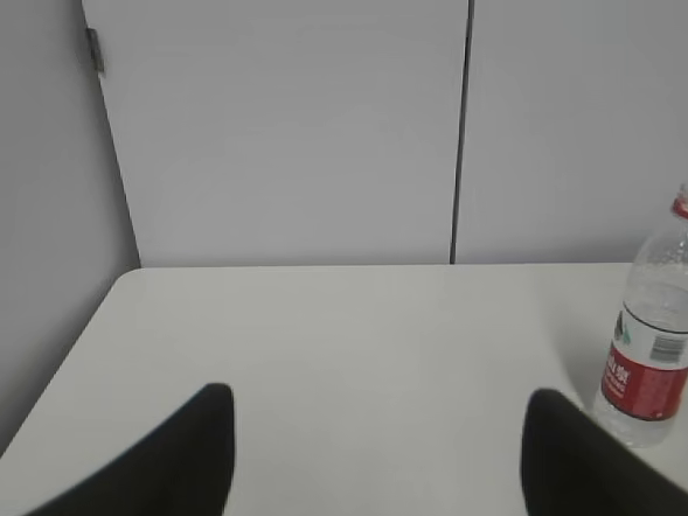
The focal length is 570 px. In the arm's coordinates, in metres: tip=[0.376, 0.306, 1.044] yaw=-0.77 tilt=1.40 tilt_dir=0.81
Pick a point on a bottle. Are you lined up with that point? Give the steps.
Bottle: at (673, 286)
Going straight down, the gripper lands: below the image
Gap right in the image ≈ 0.202 m
Gap up in the image ≈ 0.259 m
Image right, in the arm's axes = (cos(yaw), sin(yaw)) = (cos(-0.77), sin(-0.77)) = (0.718, -0.696)
Image up, in the arm's axes = (-sin(yaw), cos(yaw)) = (0.696, 0.718)
Move = gap right · image right + gap up · image up = 0.202 · (0.718, -0.696) + 0.259 · (0.696, 0.718) = (0.325, 0.045) m
New position = tip + move = (0.376, 0.306) + (0.325, 0.045) = (0.701, 0.351) m
Length of the move = √(0.325² + 0.045²) = 0.328 m
Lined up (within 0.02 m)? 0.328 ≥ 0.02, so no
